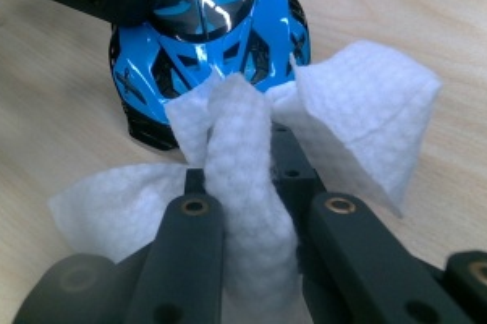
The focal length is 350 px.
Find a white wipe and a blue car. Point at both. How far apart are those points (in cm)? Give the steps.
White wipe: pixel (338, 109), depth ≈ 8.4 cm
Blue car: pixel (225, 28), depth ≈ 11.8 cm
Offset in the image plane ≈ 3.9 cm
Depth offset = 11.8 - 8.4 = 3.4 cm
Distance = sqrt(offset in the image plane^2 + depth offset^2) = sqrt(3.9^2 + 3.4^2) = 5.2 cm
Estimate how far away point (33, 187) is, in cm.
12.3
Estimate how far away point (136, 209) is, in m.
0.08
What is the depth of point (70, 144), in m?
0.13
